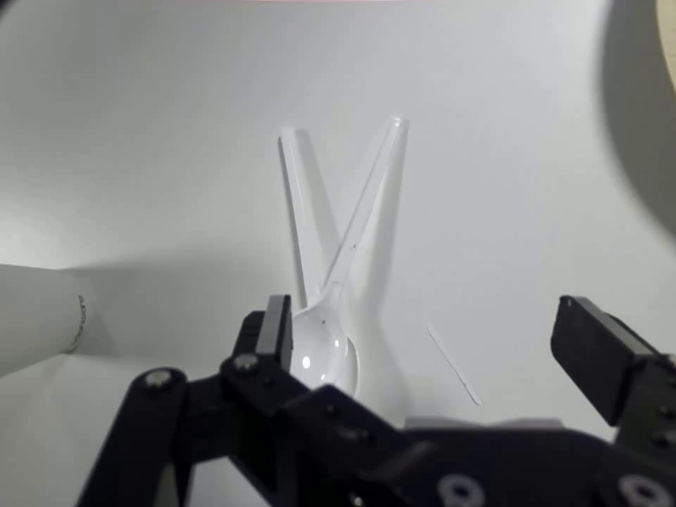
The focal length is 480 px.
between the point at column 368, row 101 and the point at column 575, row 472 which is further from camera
the point at column 368, row 101

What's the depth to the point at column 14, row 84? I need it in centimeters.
32.4 cm

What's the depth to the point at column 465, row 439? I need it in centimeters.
8.7 cm

